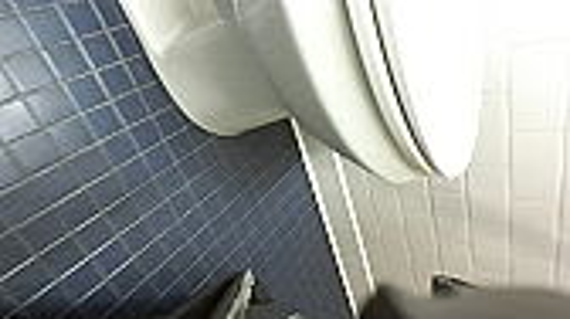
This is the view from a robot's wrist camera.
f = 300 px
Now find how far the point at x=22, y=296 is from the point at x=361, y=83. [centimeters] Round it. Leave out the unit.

54

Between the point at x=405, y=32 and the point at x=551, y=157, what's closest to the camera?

point at x=405, y=32

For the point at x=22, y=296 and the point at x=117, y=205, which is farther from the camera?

point at x=117, y=205

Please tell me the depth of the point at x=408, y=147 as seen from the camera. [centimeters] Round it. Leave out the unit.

33

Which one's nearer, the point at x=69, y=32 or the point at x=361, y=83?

point at x=361, y=83

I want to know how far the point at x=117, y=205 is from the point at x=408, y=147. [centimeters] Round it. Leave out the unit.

48

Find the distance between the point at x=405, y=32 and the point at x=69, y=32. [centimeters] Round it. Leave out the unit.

51

